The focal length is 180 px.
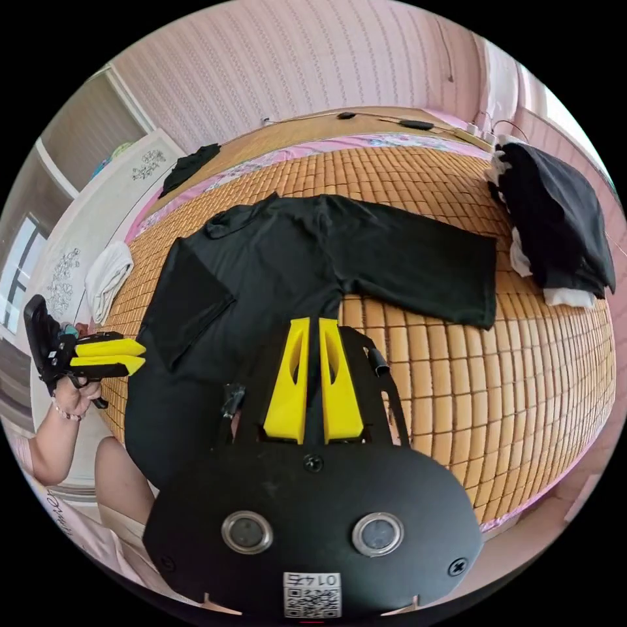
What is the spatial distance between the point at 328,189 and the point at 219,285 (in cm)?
27.3

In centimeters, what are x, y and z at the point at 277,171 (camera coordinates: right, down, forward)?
(-10.0, -40.7, 39.8)

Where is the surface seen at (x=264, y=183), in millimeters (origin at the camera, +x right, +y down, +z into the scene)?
(-127, -352, 383)

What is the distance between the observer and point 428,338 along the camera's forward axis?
17.3 centimetres

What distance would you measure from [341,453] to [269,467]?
22 mm

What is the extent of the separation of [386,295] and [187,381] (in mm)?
295

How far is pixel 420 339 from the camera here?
0.174m

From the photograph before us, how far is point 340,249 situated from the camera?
0.241 m

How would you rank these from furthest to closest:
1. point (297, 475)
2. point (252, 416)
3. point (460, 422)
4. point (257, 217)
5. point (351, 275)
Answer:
point (257, 217), point (351, 275), point (460, 422), point (252, 416), point (297, 475)

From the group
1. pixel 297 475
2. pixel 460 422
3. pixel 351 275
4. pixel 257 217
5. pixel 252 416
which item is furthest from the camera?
pixel 257 217

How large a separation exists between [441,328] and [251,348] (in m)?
0.225

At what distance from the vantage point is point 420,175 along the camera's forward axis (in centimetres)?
27.8

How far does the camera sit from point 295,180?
13.99 inches

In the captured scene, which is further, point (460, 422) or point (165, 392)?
point (165, 392)

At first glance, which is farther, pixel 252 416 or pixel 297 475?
pixel 252 416

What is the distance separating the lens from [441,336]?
0.170 metres

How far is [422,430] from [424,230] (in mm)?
259

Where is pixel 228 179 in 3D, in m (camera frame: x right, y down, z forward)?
(-0.297, -0.490, 0.483)

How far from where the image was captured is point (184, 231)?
0.410 meters

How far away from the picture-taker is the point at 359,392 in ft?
0.235

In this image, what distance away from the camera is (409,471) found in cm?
3.9

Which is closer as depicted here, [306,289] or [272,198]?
[306,289]

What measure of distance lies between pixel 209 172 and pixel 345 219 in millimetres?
838
